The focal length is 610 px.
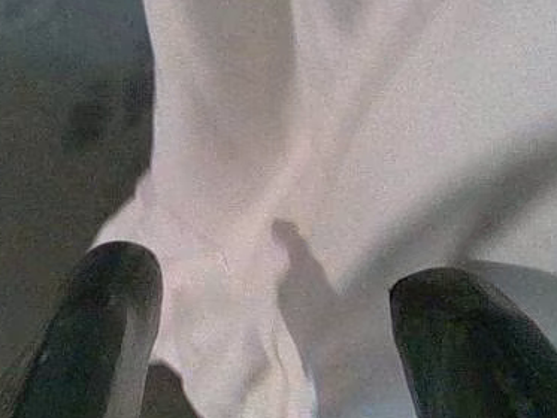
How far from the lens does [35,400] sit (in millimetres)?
61

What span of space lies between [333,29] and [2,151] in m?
0.435

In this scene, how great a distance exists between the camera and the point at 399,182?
0.343 feet

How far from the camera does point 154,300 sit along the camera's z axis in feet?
0.320

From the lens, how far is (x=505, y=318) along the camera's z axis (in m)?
0.080

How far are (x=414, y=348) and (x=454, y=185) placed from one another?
0.026 metres

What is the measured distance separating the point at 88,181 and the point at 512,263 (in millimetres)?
388

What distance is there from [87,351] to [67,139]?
1.419 ft

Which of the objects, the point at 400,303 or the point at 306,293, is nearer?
the point at 400,303

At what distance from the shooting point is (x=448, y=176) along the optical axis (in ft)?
0.318

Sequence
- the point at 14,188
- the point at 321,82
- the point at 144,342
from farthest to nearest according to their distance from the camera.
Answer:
the point at 14,188 → the point at 321,82 → the point at 144,342

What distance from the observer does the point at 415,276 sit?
3.74 inches

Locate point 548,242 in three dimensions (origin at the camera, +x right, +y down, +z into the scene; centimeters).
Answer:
(4.3, 0.5, 10.0)

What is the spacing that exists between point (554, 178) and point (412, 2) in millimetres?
34

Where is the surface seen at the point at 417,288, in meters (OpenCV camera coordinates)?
(0.021, 0.012, 0.093)

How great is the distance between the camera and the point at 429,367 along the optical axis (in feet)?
0.288

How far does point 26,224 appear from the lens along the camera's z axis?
1.443ft

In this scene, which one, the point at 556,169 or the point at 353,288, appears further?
the point at 353,288

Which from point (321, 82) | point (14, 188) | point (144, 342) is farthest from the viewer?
point (14, 188)

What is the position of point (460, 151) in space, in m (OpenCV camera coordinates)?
(0.027, -0.009, 0.094)

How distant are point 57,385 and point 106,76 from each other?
18.15 inches

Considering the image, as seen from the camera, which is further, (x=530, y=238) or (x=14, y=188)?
(x=14, y=188)

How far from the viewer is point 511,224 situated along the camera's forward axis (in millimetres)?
100
